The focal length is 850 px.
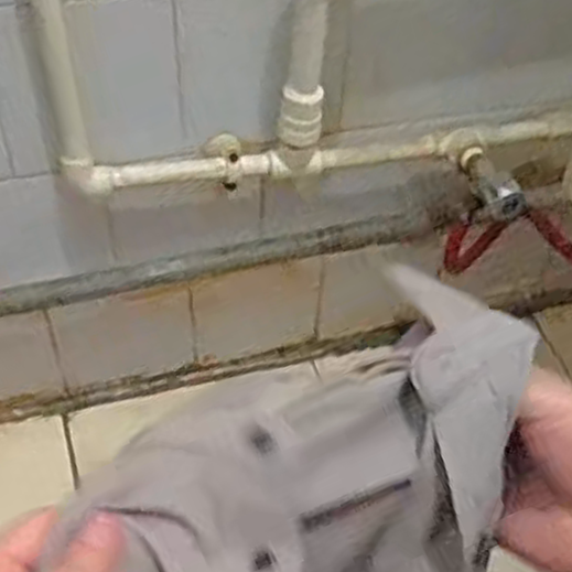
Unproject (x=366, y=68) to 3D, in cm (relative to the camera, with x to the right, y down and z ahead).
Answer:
(7.9, -20.4, 86.5)

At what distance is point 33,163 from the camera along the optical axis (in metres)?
0.765

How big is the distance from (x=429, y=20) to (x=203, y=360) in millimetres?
441

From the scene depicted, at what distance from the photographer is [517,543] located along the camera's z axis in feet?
1.159

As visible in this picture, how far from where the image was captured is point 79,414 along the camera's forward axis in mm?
966

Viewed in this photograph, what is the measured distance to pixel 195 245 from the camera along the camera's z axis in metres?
0.874

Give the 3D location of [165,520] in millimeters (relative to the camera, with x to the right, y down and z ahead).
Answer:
(-48, 94, 331)

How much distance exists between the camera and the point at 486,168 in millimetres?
817

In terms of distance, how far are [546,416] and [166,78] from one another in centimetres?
51.4

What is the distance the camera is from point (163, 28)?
72.4 cm

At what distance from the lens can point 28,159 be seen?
76.3cm

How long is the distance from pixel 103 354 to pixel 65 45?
0.366m

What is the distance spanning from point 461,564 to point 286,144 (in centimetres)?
51.3

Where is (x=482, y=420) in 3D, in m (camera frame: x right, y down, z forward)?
(0.077, 0.053, 0.325)

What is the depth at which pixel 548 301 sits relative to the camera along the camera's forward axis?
115.3 cm

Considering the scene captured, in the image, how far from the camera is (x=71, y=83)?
0.712 metres
